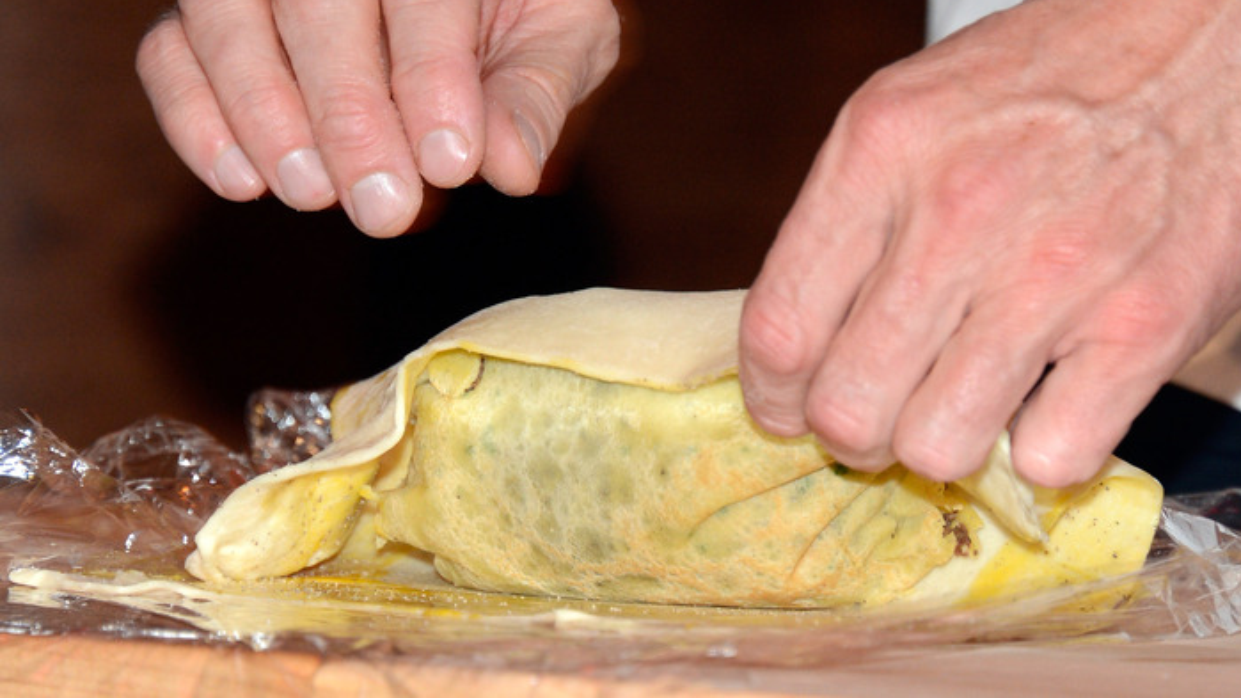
**Say the depth of the pale yellow pastry. [centimetres]**
39.9 cm

**Say the depth of the point at (1154, 201). [centimetres]**
35.9 cm

**Say the depth of the point at (203, 146). [centimetres]**
43.4 cm

